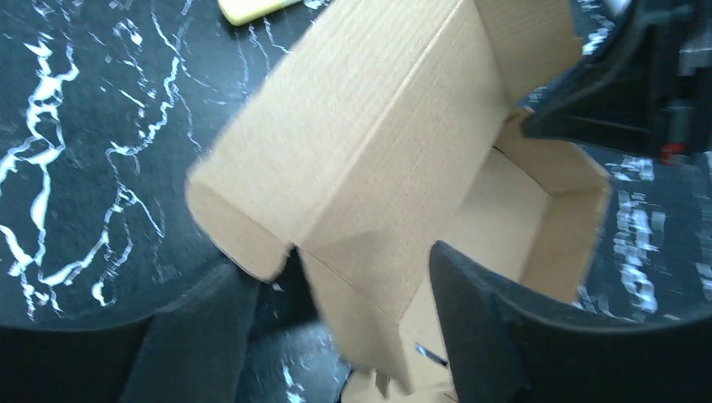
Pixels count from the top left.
The distance from the camera to the spot at pixel (351, 112) is 0.154 m.
The distance from the camera to the spot at pixel (358, 69) is 0.156 m.
The distance from the camera to the spot at pixel (262, 232) is 0.128 m.
The distance from the camera to the spot at pixel (546, 358) is 0.061 m.
